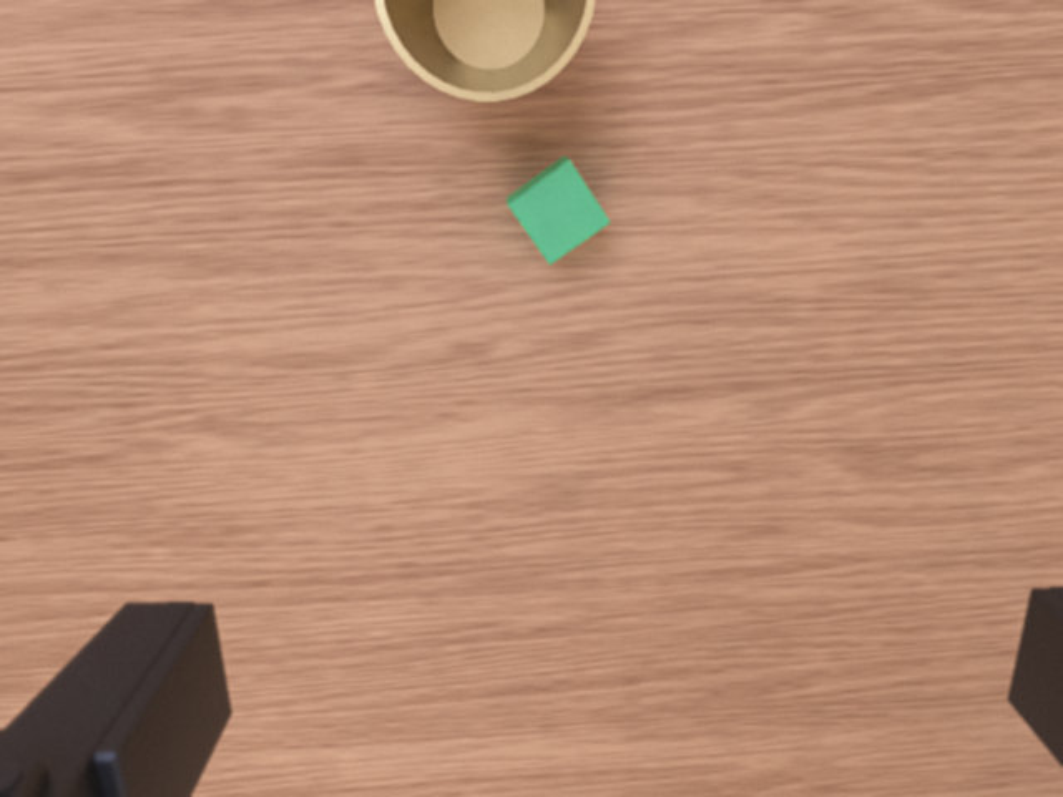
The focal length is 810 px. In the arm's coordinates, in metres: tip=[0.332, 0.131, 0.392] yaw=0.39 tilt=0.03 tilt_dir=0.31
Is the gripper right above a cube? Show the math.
Cube: pixel (557, 210)
Spot straight below the gripper: (534, 257)
Gap right in the image: about 0.010 m
Gap up in the image: about 0.026 m
Image right, in the arm's axes = (cos(yaw), sin(yaw)) = (cos(0.39), sin(0.39)) = (0.925, 0.380)
Image up, in the arm's axes = (-sin(yaw), cos(yaw)) = (-0.380, 0.925)
Move = gap right * image right + gap up * image up = 0.010 * (0.925, 0.380) + 0.026 * (-0.380, 0.925) = (-0.001, 0.028) m
New position = tip + move = (0.332, 0.131) + (-0.001, 0.028) = (0.331, 0.159) m
Length of the move = sqrt((-0.001)^2 + 0.028^2) = 0.028 m
Lined up (within 0.02 m)? 0.028 >= 0.02, so no
